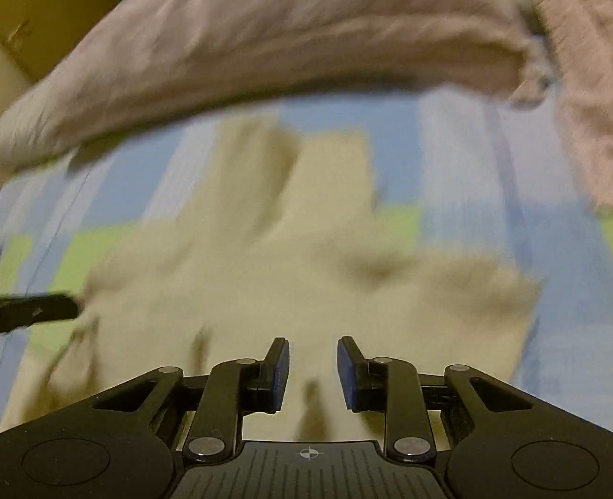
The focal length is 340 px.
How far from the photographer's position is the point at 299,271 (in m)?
0.239

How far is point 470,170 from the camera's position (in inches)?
9.28

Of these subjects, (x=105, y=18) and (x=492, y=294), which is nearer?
(x=492, y=294)

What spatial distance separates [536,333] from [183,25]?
470 mm

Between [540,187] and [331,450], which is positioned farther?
[540,187]

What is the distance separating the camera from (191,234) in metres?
0.281

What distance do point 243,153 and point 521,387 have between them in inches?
10.19

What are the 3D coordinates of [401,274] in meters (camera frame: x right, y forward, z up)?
(0.057, 0.205, -0.015)

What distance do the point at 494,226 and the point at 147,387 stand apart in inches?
8.43

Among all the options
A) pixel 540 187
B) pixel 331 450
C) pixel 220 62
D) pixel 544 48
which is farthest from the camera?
pixel 220 62

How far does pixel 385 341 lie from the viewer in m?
0.185

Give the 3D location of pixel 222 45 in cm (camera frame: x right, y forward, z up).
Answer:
(-9.7, 35.0, 23.7)

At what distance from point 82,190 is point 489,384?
55.5 centimetres

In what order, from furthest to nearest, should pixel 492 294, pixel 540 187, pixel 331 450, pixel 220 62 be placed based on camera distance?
1. pixel 220 62
2. pixel 540 187
3. pixel 492 294
4. pixel 331 450

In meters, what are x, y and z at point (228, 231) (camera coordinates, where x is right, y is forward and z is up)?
(-0.062, 0.272, 0.014)

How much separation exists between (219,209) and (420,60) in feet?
0.787

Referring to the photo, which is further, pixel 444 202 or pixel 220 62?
pixel 220 62

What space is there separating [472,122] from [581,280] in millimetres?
159

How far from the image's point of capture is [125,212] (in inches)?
14.30

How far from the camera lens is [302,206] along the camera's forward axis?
10.67 inches

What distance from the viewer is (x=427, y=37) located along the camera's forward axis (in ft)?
0.886

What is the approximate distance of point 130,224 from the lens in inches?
13.64

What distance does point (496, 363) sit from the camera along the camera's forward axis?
6.10 inches
